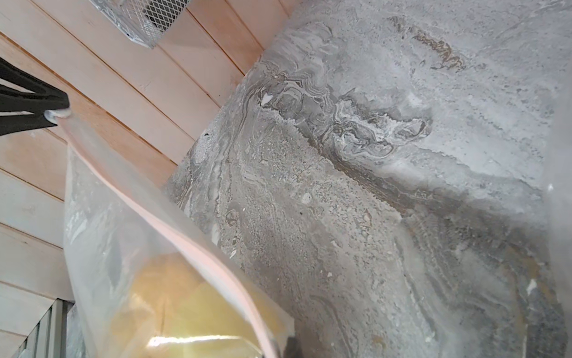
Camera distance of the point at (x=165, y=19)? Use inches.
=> The point at (x=165, y=19) has a depth from the camera of 13.8 in.
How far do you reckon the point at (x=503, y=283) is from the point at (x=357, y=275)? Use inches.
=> Going straight from the point at (x=503, y=283) to the point at (x=357, y=275) covers 3.2 in.
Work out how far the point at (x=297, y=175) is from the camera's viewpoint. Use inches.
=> Relative to the camera, the point at (x=297, y=175) sits at a depth of 11.6 in.
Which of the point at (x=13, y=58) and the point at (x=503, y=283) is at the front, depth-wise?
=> Between the point at (x=13, y=58) and the point at (x=503, y=283), the one closer to the camera is the point at (x=503, y=283).
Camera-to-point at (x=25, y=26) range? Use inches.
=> Looking through the camera, the point at (x=25, y=26) is about 15.1 in away.
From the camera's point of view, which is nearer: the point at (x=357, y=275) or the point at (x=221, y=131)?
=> The nearer to the camera, of the point at (x=357, y=275) and the point at (x=221, y=131), is the point at (x=357, y=275).
